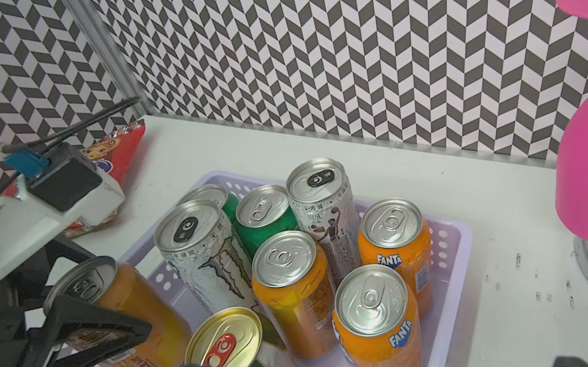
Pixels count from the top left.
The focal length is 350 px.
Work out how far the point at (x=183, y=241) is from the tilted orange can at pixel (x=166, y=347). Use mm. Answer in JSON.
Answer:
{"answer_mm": 88}
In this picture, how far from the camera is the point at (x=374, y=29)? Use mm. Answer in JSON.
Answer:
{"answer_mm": 476}
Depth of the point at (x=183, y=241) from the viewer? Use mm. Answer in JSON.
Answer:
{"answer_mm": 311}
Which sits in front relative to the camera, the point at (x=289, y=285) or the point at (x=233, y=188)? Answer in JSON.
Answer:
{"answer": "point at (x=289, y=285)"}
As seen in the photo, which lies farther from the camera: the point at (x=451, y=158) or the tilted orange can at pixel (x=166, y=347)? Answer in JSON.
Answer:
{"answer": "point at (x=451, y=158)"}
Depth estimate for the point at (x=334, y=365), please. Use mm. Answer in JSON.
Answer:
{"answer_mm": 342}
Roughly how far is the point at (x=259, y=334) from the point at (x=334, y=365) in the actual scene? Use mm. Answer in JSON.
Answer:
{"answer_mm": 119}
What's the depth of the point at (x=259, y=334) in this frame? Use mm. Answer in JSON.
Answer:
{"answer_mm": 264}
